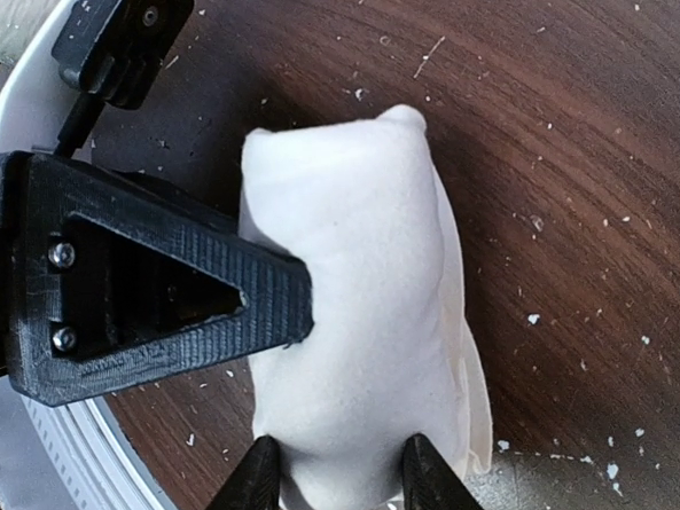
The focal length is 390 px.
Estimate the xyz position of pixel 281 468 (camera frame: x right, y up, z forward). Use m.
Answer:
(-0.014, -0.053, 0.086)

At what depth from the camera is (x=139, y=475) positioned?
0.184 meters

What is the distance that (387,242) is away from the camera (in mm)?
85

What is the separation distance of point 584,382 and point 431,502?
66 mm

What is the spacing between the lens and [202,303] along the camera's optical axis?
0.097 m

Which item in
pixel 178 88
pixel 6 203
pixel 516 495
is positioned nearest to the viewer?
pixel 6 203

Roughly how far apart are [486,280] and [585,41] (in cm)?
8.5

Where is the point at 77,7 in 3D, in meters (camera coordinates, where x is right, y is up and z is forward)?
(-0.087, 0.082, 0.090)

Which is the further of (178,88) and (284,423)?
(178,88)

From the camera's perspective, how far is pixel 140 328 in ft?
0.330

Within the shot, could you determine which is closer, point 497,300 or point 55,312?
point 55,312

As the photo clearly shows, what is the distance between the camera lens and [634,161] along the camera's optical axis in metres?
0.091

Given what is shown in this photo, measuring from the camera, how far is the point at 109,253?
0.091m

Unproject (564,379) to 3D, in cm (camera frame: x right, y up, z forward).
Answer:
(6.8, -3.8, 10.0)

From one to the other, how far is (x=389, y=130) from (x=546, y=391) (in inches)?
3.49

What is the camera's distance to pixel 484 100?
11.0 centimetres

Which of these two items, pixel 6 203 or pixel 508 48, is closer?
pixel 6 203

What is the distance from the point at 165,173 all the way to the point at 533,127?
0.153 m

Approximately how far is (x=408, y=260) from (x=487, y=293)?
0.040m

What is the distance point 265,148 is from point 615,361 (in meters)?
0.117

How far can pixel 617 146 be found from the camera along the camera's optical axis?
93 millimetres

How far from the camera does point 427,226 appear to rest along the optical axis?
0.282 feet

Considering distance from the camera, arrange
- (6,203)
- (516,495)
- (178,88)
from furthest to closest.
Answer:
(178,88) > (516,495) > (6,203)
